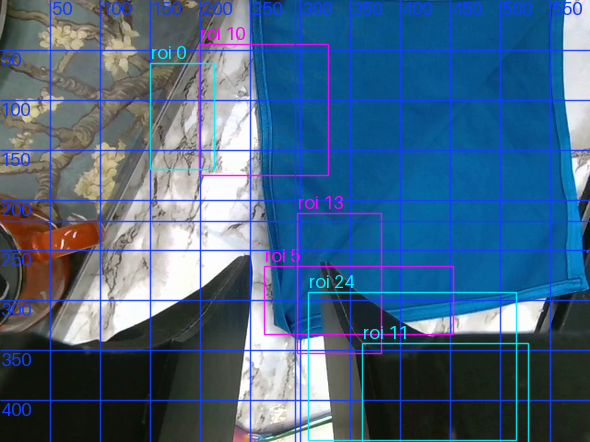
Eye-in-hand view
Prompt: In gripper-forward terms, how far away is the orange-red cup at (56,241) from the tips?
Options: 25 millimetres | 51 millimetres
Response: 25 millimetres

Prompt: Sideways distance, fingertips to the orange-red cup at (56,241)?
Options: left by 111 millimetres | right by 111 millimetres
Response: left by 111 millimetres

